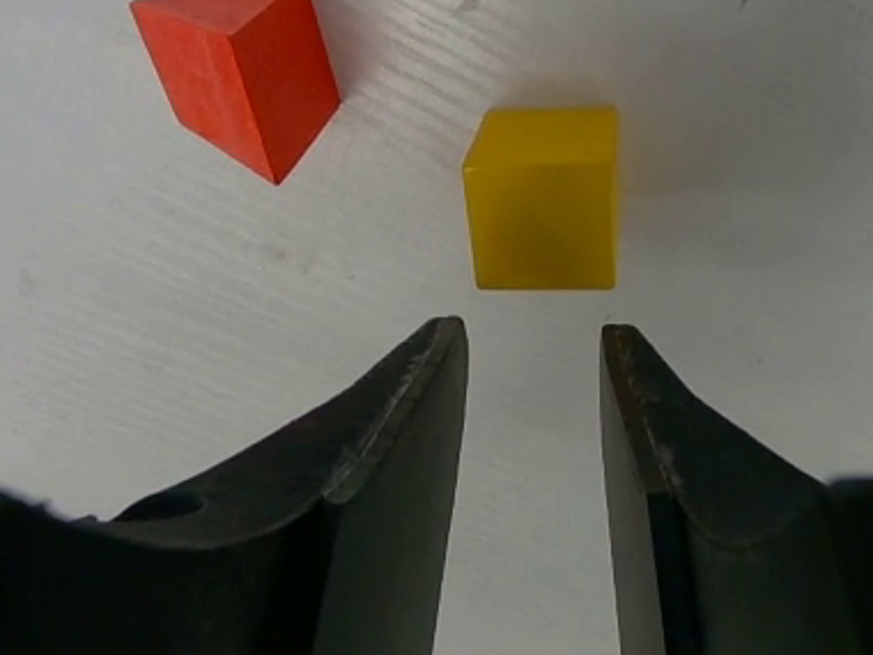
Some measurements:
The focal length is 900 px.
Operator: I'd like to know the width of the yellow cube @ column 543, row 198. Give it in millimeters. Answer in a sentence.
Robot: Side to side, the width of the yellow cube @ column 543, row 198 is about 25 millimeters.
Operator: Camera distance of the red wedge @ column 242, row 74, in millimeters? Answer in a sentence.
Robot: The distance from the camera to the red wedge @ column 242, row 74 is 133 millimeters.
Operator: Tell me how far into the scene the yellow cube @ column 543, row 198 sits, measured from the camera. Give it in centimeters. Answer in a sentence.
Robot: From the lens, the yellow cube @ column 543, row 198 is about 14.6 centimeters away.
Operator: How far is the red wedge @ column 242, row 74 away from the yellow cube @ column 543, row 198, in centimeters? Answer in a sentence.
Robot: In the real scene, the red wedge @ column 242, row 74 and the yellow cube @ column 543, row 198 are separated by 5.0 centimeters, point to point.
